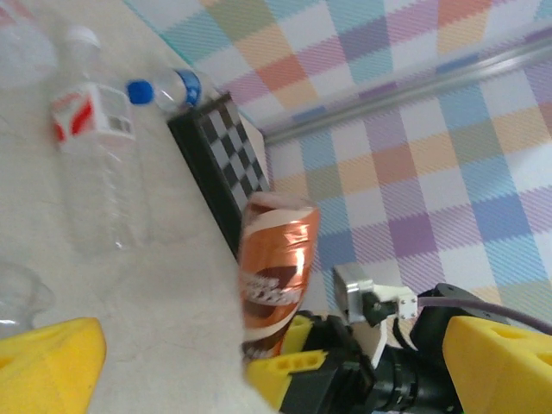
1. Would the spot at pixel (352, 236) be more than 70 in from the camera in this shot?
No
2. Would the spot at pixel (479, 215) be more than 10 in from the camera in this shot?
Yes
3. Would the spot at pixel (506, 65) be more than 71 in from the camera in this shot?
No
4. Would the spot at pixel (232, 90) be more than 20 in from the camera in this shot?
Yes
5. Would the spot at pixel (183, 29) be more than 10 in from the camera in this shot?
Yes
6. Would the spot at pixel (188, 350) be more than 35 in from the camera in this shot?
No
